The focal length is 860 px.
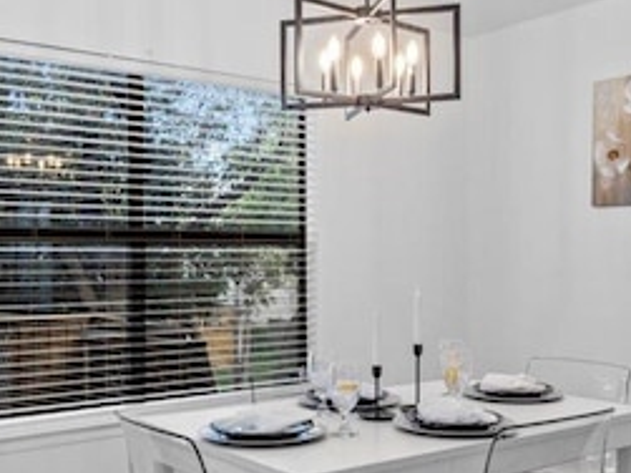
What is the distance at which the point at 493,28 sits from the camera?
4.71 m

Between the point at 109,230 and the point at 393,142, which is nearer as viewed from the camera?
the point at 109,230

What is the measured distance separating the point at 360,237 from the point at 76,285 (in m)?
1.50

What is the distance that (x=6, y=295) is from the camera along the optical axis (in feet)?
11.1

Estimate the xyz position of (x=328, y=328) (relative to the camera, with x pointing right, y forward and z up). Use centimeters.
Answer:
(6, 426, -46)

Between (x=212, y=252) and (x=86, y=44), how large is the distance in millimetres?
1058

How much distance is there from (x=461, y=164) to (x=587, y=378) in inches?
70.2

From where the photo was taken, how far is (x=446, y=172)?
478 cm

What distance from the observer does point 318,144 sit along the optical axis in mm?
4265

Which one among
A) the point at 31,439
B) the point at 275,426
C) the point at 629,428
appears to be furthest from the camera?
the point at 31,439

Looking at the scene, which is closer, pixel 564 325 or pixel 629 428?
pixel 629 428

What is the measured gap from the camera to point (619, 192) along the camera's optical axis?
161 inches

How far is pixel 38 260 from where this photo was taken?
11.3 feet

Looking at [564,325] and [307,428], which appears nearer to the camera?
[307,428]

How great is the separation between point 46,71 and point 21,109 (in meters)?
0.19

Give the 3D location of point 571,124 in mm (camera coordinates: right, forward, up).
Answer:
(1299, 4344, 564)

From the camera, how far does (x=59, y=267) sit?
3502mm

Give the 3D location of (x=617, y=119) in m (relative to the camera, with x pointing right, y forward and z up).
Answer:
(1.45, 4.11, 0.56)

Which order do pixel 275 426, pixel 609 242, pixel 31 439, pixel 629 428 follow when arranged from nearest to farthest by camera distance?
pixel 275 426, pixel 629 428, pixel 31 439, pixel 609 242

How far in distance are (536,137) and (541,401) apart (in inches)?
84.4

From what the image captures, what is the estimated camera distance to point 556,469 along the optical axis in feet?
8.28

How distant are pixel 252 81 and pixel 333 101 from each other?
1.74 m

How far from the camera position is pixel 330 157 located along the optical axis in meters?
4.30
